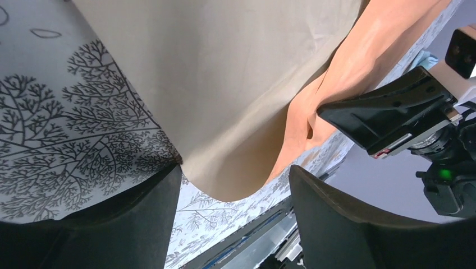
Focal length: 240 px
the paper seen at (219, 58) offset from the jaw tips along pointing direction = 2.4 centimetres
